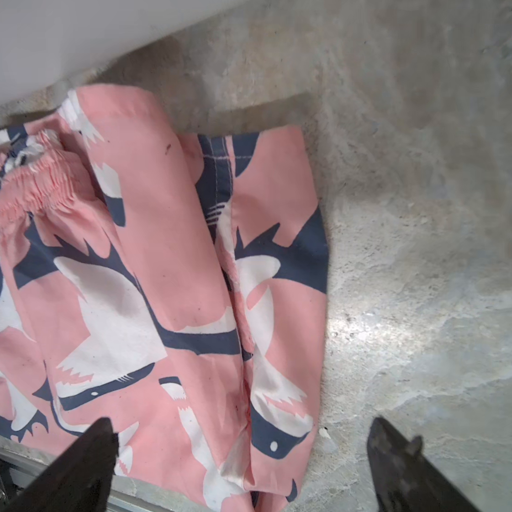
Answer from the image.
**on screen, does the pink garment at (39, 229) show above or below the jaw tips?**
above

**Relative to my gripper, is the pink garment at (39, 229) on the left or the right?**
left

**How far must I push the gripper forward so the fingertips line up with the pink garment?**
10.3 cm

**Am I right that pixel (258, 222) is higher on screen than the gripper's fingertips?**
yes

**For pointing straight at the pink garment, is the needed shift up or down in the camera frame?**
up

